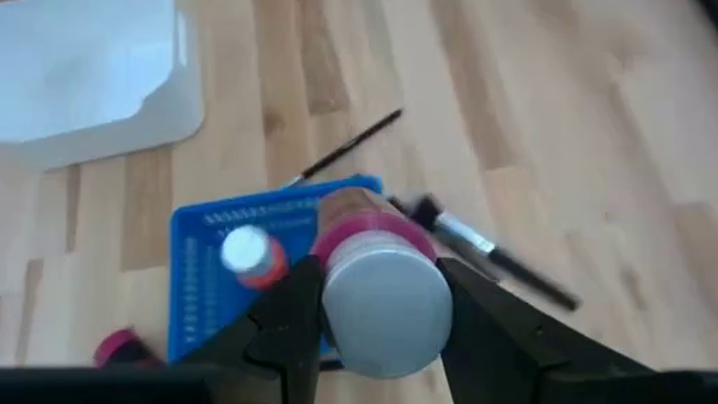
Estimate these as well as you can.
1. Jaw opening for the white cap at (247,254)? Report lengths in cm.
2.9 cm
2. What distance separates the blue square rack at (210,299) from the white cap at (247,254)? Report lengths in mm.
105 mm
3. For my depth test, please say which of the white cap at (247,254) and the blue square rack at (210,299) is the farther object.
The blue square rack
